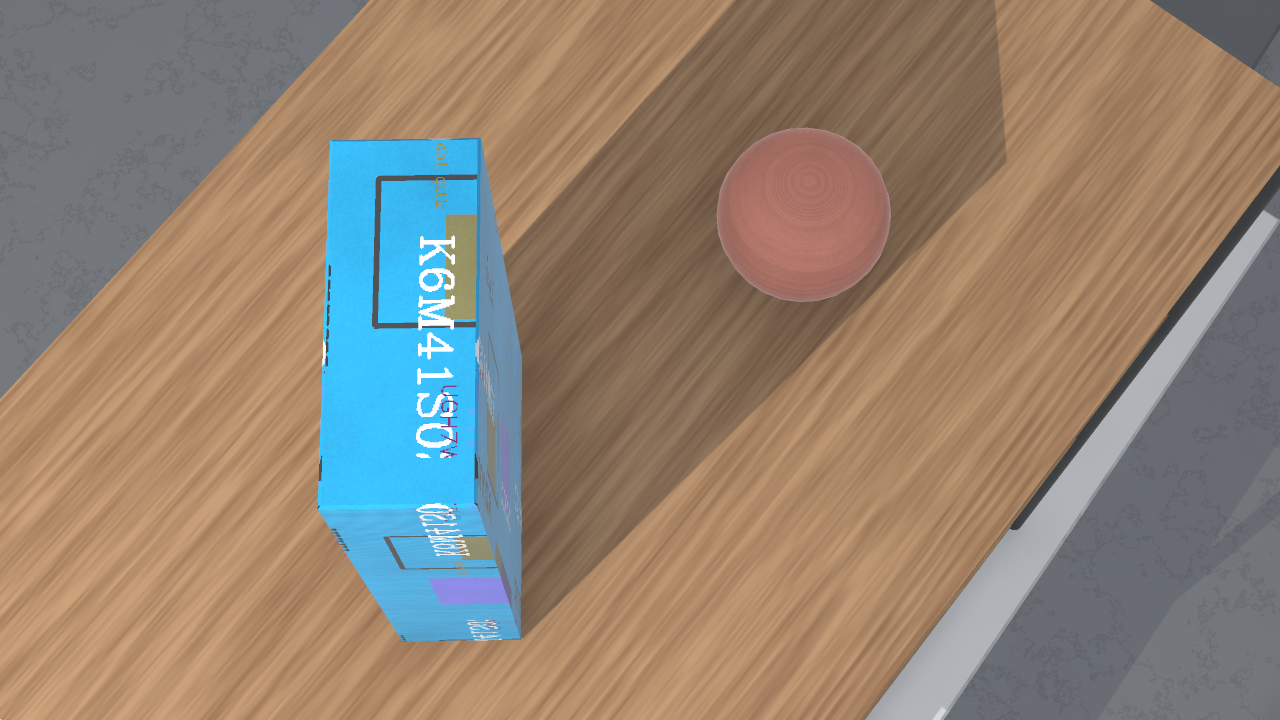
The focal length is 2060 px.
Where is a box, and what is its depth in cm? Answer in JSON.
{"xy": [422, 388], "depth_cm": 49.6}
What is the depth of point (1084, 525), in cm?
213.5
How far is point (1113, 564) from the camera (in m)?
2.122
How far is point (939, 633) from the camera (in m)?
1.283
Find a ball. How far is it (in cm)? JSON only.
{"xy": [803, 214], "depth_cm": 64.5}
